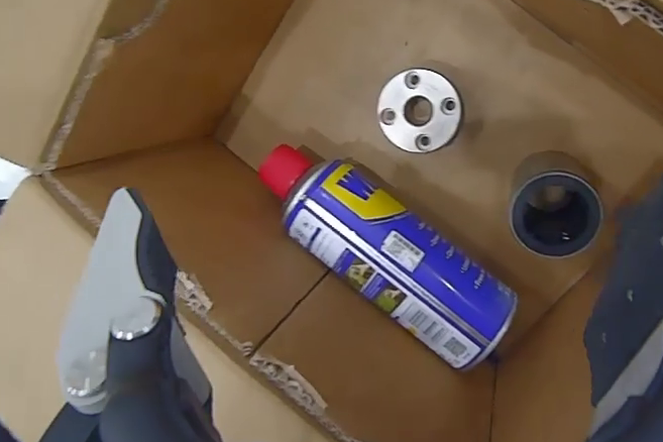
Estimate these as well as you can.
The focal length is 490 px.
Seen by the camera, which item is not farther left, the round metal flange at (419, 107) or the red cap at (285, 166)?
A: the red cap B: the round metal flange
B
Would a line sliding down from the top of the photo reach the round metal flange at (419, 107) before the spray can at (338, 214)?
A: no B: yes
B
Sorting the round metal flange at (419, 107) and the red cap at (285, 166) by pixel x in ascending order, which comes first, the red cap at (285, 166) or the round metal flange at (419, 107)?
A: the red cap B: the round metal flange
A
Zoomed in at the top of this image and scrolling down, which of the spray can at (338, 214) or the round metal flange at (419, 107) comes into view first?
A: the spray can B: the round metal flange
B
